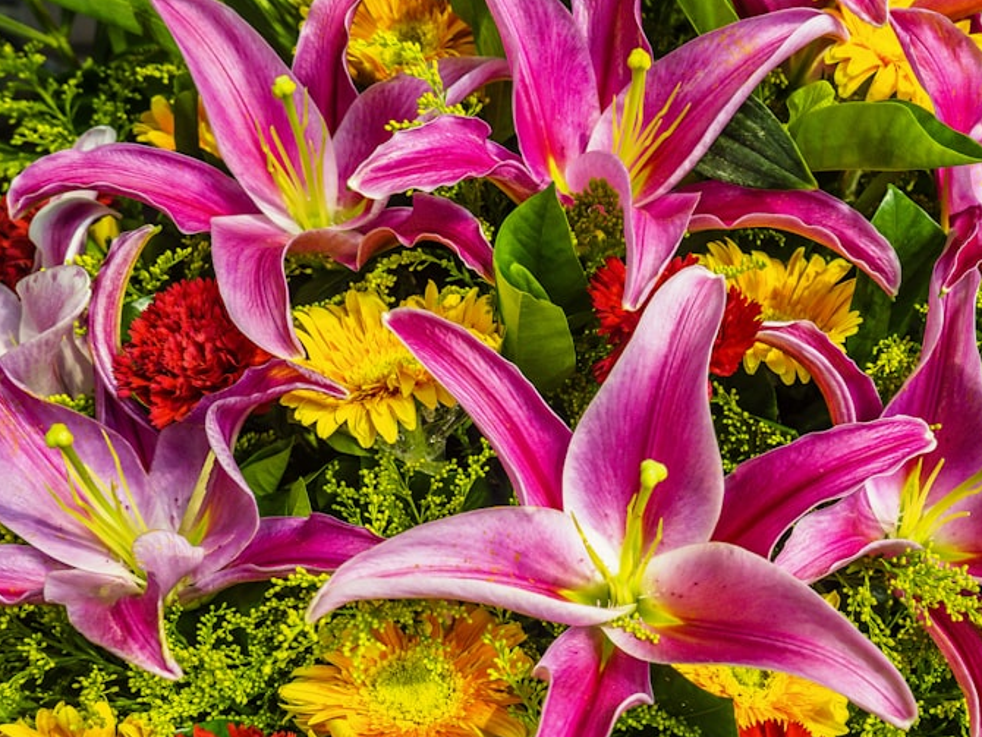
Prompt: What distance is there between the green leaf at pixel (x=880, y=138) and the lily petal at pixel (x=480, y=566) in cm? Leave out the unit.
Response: 22.1

